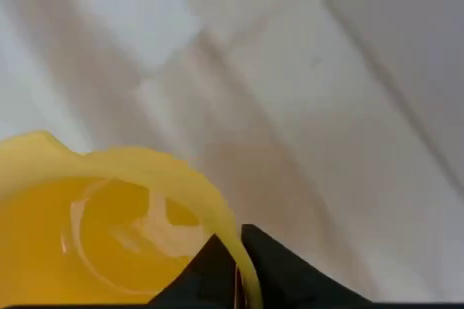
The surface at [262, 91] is 0mm above the floor.
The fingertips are 41mm off the floor.
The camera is 144mm above the floor.
